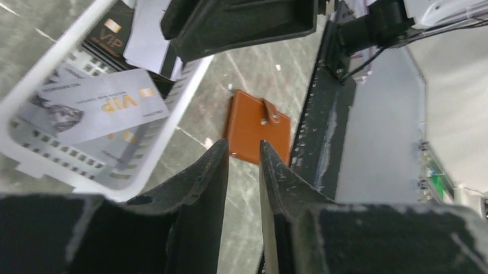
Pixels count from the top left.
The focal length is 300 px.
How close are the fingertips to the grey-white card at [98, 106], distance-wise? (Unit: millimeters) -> 150
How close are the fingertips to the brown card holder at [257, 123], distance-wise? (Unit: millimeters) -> 225
